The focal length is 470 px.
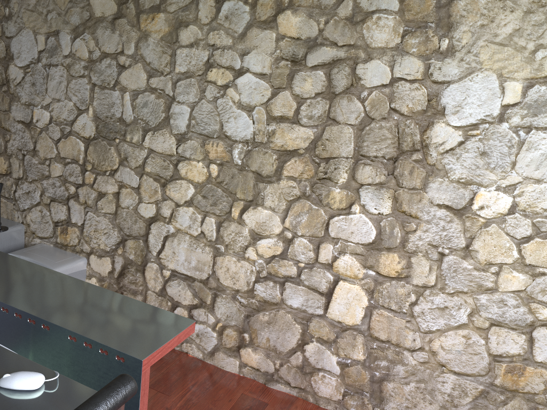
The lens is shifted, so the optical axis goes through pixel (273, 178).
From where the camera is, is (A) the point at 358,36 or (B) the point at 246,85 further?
(B) the point at 246,85

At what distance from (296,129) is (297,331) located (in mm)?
991

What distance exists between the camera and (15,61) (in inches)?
113

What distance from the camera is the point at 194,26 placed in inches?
91.4

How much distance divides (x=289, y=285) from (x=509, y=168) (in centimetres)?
111

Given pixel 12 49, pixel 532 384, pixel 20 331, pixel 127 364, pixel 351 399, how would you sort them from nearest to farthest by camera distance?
1. pixel 127 364
2. pixel 20 331
3. pixel 532 384
4. pixel 351 399
5. pixel 12 49

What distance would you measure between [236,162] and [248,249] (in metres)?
0.44

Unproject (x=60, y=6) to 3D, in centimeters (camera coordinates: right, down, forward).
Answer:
(-120, -97, 266)

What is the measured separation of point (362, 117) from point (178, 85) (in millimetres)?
967

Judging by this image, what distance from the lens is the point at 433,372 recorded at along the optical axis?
2.08m

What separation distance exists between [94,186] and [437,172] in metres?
1.88

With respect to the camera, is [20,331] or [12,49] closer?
[20,331]

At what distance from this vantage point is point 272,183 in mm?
2266

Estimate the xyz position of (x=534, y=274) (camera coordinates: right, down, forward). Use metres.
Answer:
(1.03, 0.38, 1.86)

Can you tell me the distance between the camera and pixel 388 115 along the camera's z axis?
6.60 ft

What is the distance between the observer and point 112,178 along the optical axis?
2673 mm

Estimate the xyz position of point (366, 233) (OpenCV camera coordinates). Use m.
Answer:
(0.42, 0.25, 2.12)

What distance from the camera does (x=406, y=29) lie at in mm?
1926

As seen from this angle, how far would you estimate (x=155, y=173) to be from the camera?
8.39ft

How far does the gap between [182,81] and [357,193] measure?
105 cm

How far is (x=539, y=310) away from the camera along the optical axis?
1.87 metres

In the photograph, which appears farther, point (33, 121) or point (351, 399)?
point (33, 121)

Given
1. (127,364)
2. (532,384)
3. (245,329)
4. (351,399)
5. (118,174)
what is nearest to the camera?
(127,364)
